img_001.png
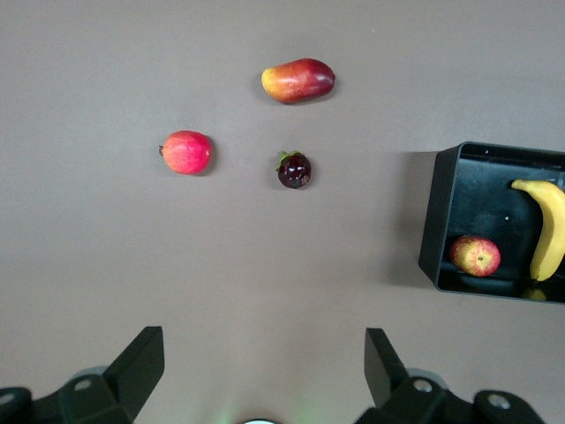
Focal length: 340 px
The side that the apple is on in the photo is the right.
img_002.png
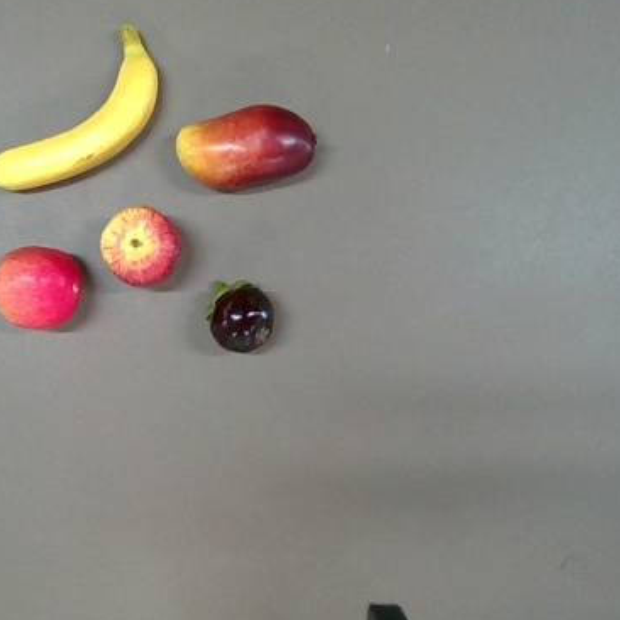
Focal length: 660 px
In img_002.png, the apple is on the left.
